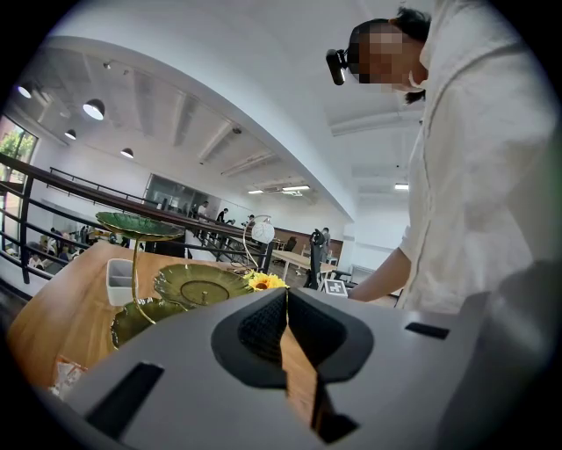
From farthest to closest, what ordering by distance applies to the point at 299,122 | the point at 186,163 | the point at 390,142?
the point at 186,163 > the point at 390,142 > the point at 299,122

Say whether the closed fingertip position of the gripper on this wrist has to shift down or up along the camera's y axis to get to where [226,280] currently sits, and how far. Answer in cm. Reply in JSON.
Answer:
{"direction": "down", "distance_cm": 8.7}

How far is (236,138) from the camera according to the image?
3.392 meters

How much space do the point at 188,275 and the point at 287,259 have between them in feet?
6.356

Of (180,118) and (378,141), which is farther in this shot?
(180,118)

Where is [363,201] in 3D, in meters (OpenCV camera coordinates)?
(2.725, -0.773, 4.083)

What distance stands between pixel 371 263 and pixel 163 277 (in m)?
4.613

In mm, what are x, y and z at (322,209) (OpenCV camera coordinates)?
(1510, -574, 4995)

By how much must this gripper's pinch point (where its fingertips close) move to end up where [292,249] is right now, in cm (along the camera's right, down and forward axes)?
(34.6, 88.3, 486.3)

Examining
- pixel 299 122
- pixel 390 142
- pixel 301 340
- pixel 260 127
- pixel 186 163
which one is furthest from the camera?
pixel 186 163

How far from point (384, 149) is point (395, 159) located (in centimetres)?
44.1

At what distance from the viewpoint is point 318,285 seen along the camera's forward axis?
1.221m

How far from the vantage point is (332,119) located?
2.191 metres

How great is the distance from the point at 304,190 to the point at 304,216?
106.9 centimetres

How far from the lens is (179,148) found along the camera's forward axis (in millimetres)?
3957

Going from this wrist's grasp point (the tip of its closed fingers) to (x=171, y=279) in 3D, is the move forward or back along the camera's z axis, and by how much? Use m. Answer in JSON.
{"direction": "forward", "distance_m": 0.099}

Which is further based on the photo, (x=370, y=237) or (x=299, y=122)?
(x=370, y=237)

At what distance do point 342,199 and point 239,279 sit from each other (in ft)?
10.805

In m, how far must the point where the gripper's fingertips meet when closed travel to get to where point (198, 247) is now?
1.259

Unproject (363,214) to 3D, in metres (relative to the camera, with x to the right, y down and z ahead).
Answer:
(2.642, -0.348, 4.035)

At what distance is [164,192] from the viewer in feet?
13.687

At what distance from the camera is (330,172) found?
8.320 feet

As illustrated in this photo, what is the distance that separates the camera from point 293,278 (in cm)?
354.7

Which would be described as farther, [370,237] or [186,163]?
[186,163]

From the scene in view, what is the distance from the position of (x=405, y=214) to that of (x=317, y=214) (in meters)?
3.022

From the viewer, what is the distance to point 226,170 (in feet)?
17.165

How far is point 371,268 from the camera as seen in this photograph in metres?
3.545
